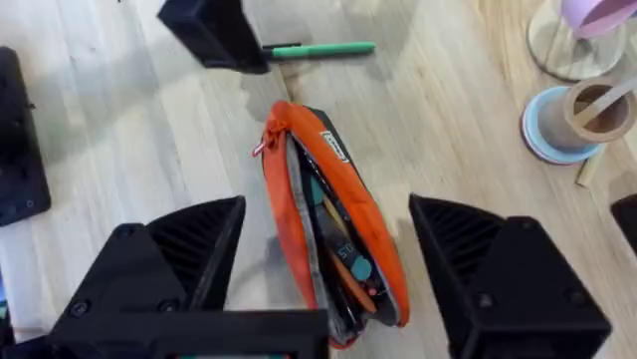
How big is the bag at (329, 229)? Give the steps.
Actual size ≈ 21.4 cm
Opposite edges: (276, 104), (368, 318)
Size in pixels = sqrt((368 - 276)^2 + (318 - 104)^2) = 233 px
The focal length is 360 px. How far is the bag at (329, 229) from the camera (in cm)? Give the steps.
Distance = focal length * actual size / size in pixels = 360 * 21.4 / 233 = 33.1 cm
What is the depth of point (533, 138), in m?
0.37
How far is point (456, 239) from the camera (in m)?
0.14
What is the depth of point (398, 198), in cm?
38.4
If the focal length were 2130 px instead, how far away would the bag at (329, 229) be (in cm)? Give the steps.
Distance = focal length * actual size / size in pixels = 2130 * 21.4 / 233 = 195.6 cm
